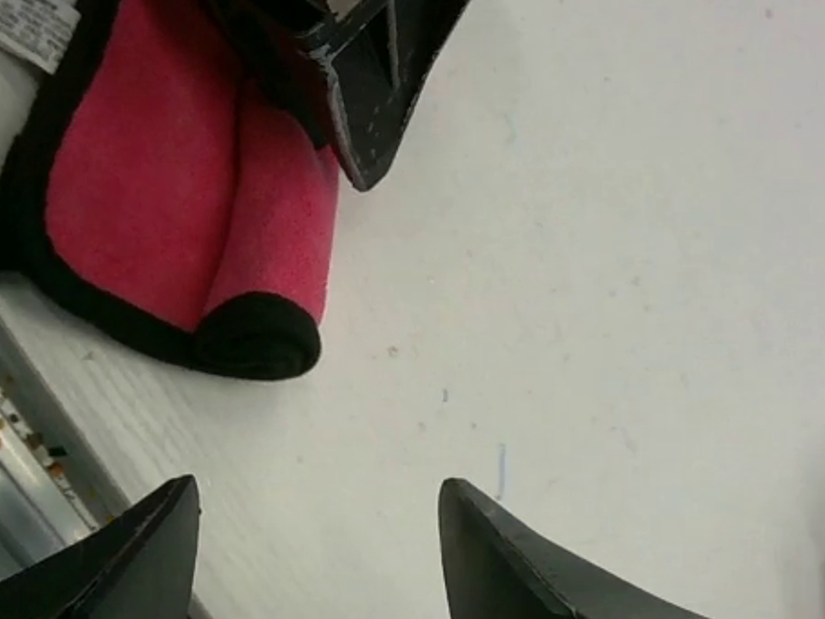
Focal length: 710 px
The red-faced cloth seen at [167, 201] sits 11cm from the gripper's fingertips.
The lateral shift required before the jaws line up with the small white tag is 9cm left.
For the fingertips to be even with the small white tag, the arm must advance 14cm.
